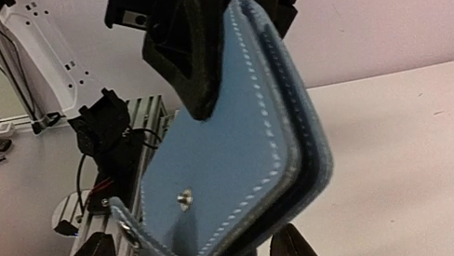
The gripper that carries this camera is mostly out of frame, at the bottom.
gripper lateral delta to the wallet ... right by 1.1 cm
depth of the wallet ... 7.4 cm
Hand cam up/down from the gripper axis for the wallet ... up
